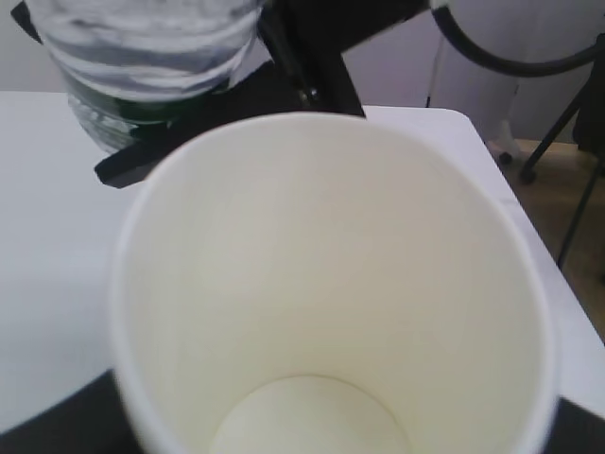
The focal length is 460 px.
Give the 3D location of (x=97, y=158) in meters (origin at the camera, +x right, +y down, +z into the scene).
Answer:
(-0.198, -0.052, 0.452)

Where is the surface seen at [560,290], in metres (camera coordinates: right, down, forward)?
(0.177, 0.054, 0.322)

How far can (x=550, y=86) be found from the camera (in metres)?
2.05

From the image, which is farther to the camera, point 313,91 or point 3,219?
point 3,219

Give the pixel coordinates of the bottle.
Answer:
[151, 56]

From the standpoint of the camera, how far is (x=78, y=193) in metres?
0.40

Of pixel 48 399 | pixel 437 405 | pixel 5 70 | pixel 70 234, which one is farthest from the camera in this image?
pixel 5 70

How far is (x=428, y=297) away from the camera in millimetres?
100

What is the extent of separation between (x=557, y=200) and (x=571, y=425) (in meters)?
2.10

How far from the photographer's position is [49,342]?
0.901ft

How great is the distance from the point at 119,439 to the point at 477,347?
0.195ft

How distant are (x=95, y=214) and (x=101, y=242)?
0.04m

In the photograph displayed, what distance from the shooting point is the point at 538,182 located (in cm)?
203.5

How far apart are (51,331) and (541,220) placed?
185.6cm

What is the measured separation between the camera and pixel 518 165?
2144 millimetres

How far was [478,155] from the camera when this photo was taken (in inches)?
19.04

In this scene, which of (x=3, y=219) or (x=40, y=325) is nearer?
(x=40, y=325)

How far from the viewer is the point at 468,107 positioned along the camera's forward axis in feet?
6.68

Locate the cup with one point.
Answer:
(331, 283)
